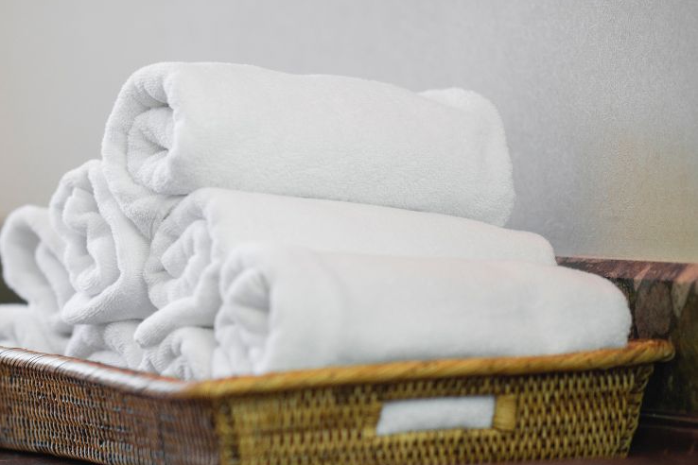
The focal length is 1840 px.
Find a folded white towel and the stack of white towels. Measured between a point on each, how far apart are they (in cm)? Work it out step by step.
Folded white towel: at (404, 311), depth ≈ 84.1 cm
Stack of white towels: at (289, 233), depth ≈ 88.2 cm
Gap in the image plane ≈ 6.1 cm
Depth gap = 88.2 - 84.1 = 4.1 cm
Distance = √(gap in the image plane² + depth gap²) = √(6.1² + 4.1²) = 7.3 cm
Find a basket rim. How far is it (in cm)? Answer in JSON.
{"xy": [280, 380], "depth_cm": 81.5}
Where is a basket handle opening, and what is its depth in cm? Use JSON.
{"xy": [447, 414], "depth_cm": 86.2}
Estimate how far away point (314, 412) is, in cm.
83.6
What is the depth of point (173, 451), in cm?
87.4
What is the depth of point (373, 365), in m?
0.833
